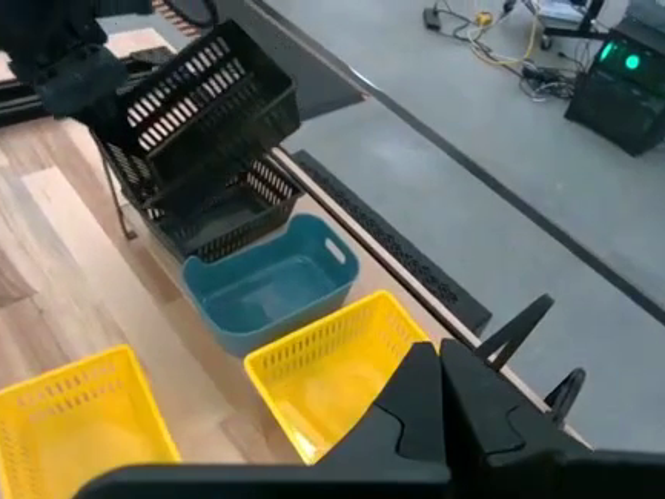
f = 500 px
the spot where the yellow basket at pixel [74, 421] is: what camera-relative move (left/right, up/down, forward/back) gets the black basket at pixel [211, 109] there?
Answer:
Left 13 cm, down 28 cm and forward 1 cm.
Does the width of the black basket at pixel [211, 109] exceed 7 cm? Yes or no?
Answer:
Yes.
